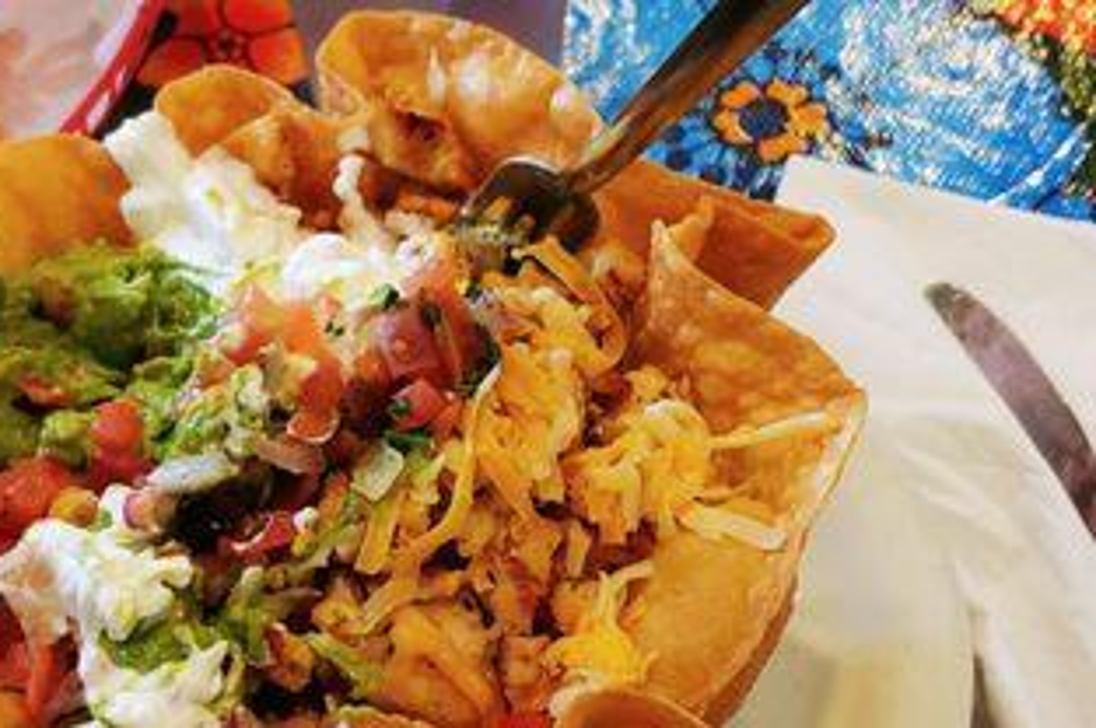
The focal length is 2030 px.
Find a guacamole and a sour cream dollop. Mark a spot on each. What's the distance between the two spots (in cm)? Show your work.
Guacamole: pixel (71, 344), depth ≈ 39.2 cm
Sour cream dollop: pixel (250, 218), depth ≈ 39.4 cm
Offset across the image ≈ 4.2 cm
Depth offset = 39.4 − 39.2 = 0.2 cm
Distance = √(offset across the image² + depth offset²) = √(4.2² + 0.2²) = 4.2 cm
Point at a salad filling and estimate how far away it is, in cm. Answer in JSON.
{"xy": [306, 477], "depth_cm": 35.9}
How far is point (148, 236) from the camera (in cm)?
40.5
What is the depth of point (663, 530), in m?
0.365
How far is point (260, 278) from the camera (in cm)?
38.3
